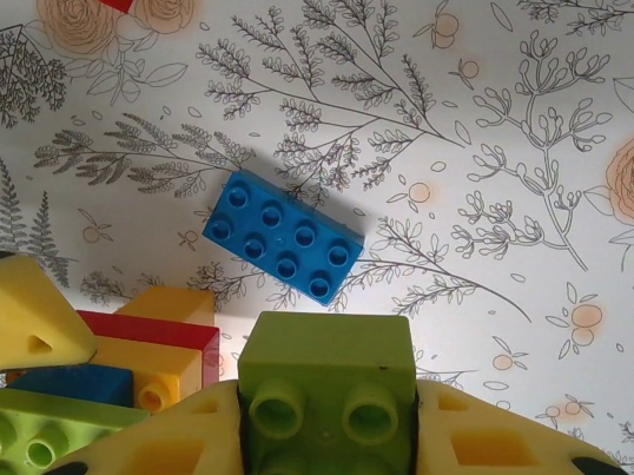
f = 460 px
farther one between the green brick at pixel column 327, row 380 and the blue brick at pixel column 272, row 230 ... The blue brick
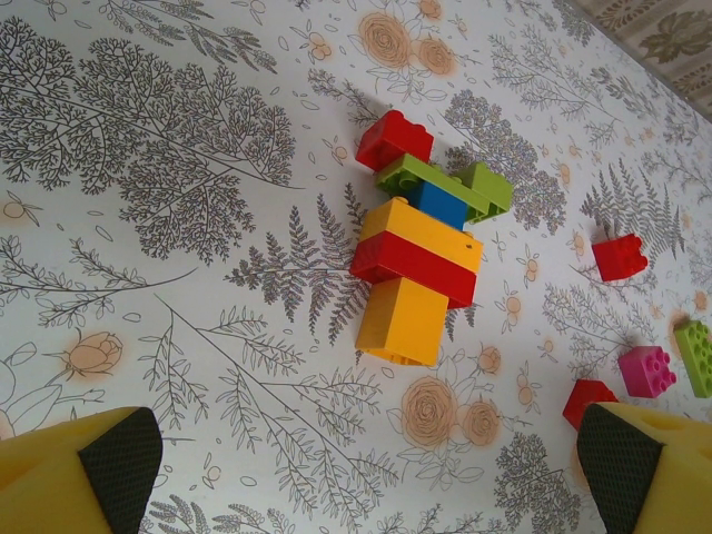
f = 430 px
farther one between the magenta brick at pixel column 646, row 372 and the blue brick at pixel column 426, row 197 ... The magenta brick
